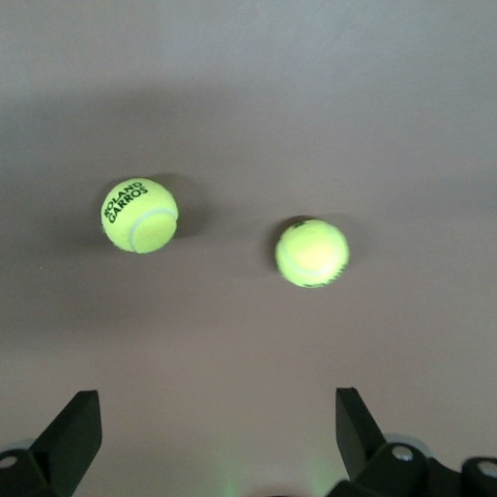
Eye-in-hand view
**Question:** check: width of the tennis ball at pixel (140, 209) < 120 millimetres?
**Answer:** yes

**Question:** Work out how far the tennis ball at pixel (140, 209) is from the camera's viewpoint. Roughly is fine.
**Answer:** The tennis ball at pixel (140, 209) sits about 13 inches away.

